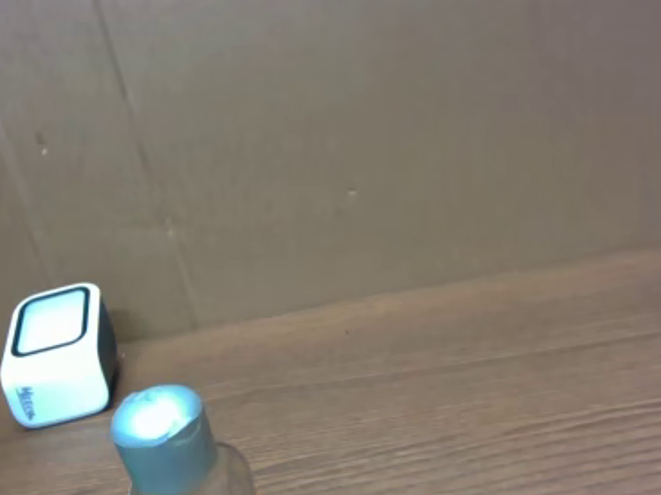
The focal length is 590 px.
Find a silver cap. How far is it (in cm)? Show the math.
Pixel: (161, 430)
Edges: (146, 389), (180, 492)
Span in the image = sqrt((180 - 146)^2 + (492 - 389)^2) = 108 px
Actual span ≈ 3.5 cm
Depth = focal length * actual span / span in the image = 590 * 3.5 / 108 = 19.1 cm
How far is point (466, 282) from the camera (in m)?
0.61
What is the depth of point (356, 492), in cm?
37.1
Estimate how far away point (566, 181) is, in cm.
56.7
